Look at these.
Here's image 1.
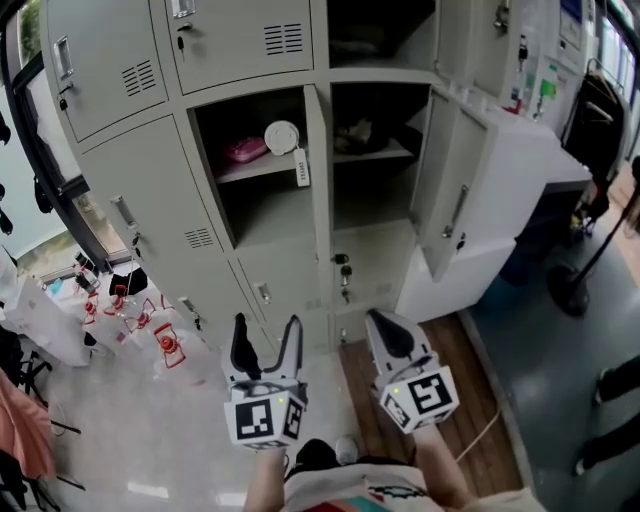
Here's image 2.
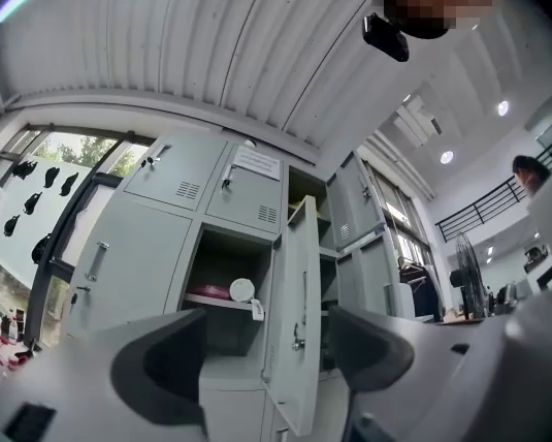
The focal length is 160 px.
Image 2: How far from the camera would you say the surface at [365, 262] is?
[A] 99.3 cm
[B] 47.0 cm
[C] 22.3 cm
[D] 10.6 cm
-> B
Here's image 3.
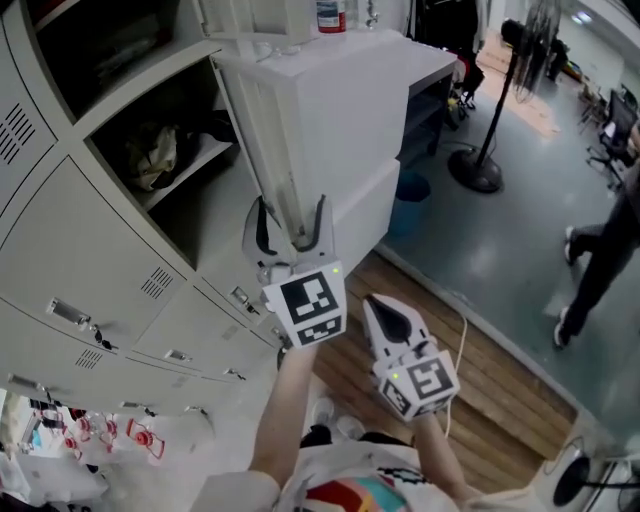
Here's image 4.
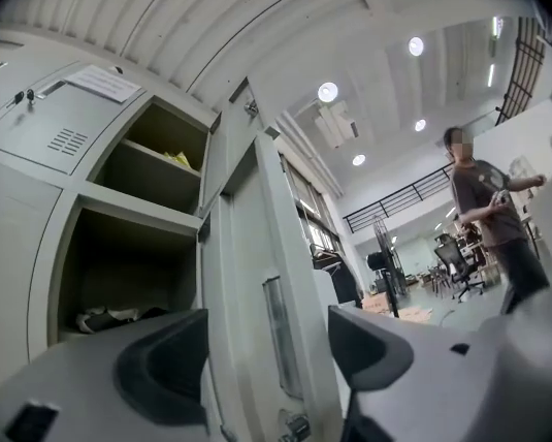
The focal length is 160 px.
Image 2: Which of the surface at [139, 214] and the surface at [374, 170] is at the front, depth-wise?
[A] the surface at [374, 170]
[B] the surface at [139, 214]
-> B
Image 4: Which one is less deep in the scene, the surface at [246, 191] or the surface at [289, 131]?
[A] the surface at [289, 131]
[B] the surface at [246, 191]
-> B
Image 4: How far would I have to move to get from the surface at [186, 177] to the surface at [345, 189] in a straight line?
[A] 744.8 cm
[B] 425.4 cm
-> A
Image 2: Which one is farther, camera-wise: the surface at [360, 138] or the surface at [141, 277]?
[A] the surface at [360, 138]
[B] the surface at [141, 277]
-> A
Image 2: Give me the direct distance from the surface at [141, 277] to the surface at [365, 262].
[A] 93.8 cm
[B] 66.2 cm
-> B
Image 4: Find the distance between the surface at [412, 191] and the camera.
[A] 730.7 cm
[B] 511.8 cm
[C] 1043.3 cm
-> B
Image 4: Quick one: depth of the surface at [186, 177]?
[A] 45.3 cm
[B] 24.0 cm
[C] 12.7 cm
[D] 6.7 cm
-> A
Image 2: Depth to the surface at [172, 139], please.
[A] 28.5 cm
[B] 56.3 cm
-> B
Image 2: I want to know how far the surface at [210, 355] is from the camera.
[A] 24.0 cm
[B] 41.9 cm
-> B
